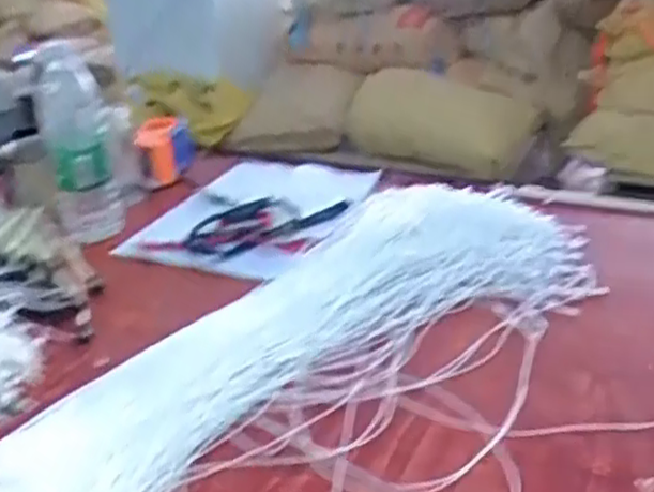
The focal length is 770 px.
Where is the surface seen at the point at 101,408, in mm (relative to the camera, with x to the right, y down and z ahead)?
(-162, 117, 556)

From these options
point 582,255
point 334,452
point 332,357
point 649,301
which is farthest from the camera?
point 582,255

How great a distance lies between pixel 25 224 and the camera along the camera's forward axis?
842 millimetres

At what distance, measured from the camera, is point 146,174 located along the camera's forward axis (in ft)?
3.185

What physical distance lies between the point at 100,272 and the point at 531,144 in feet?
7.719

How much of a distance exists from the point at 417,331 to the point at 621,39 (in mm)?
1711

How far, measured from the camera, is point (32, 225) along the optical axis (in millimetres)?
841

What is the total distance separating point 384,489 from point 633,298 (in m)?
0.332

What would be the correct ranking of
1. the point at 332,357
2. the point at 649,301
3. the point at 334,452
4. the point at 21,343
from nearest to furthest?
the point at 21,343 < the point at 334,452 < the point at 332,357 < the point at 649,301

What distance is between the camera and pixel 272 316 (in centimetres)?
65.8

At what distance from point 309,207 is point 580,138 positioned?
186.6 centimetres

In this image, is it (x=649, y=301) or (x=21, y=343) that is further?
(x=649, y=301)

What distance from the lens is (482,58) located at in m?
2.739

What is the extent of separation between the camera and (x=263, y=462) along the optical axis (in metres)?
0.523

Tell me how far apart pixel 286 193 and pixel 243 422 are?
0.551 m

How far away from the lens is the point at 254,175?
1054 mm

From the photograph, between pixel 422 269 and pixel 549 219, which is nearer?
pixel 422 269

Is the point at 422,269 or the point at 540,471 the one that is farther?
the point at 422,269

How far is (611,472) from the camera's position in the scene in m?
0.493

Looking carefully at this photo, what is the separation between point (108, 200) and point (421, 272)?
1.242ft

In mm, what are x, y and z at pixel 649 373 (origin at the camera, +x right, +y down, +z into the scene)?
(253, 100, 598)

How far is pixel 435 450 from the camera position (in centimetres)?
53.0

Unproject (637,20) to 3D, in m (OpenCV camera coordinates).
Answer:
(0.818, -0.592, 2.005)
